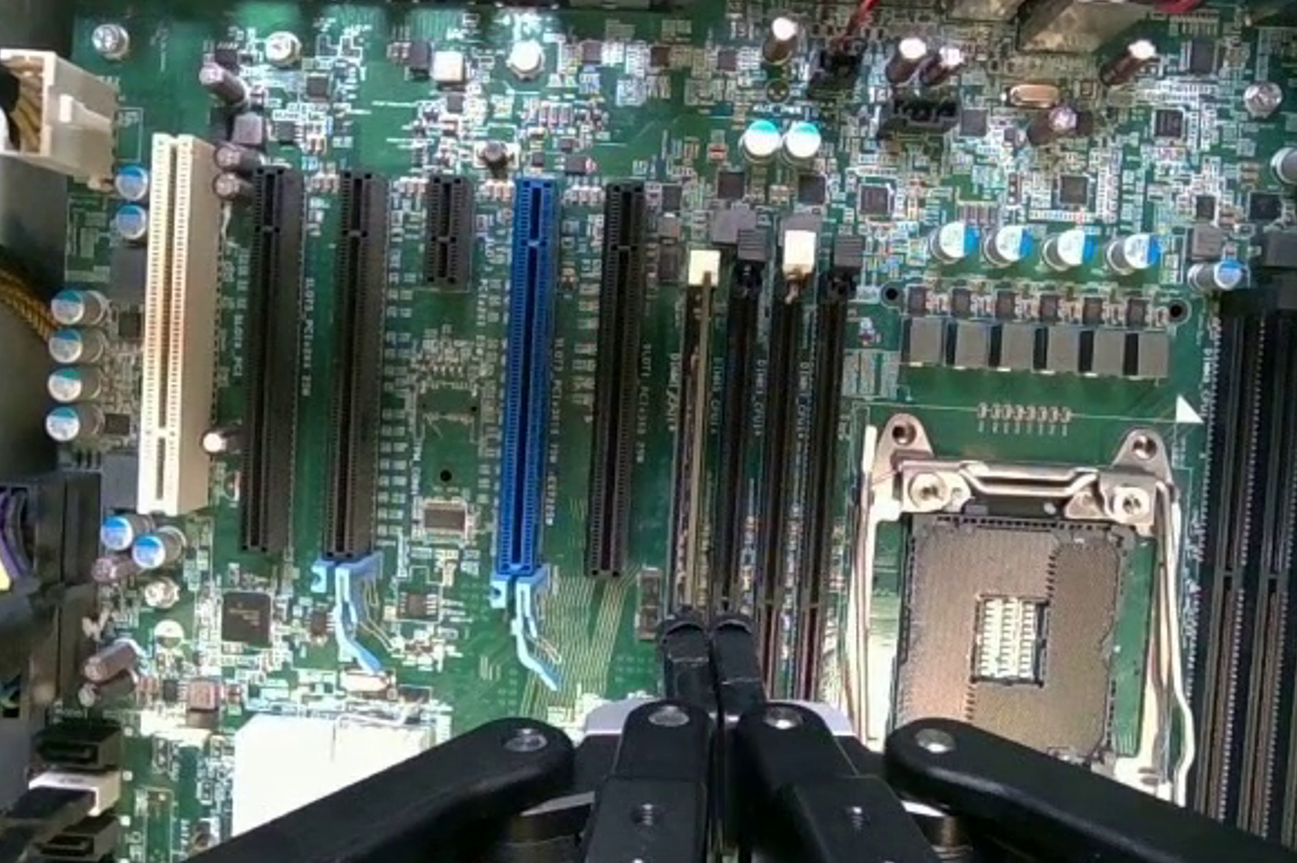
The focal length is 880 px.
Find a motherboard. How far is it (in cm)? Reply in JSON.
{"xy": [519, 334], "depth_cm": 19.8}
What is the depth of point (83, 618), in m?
0.208
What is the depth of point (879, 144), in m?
0.203
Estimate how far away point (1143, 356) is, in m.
0.196
